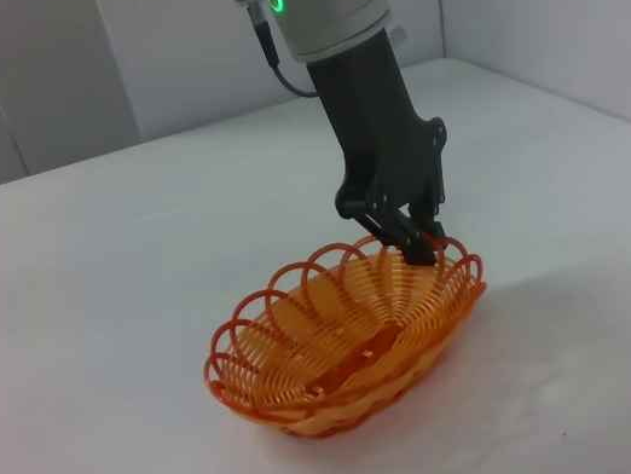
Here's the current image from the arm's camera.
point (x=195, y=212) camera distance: 671 millimeters
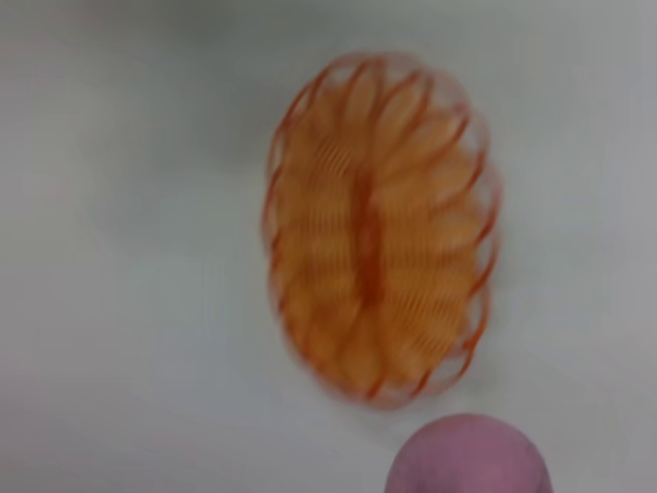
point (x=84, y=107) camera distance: 338 millimeters
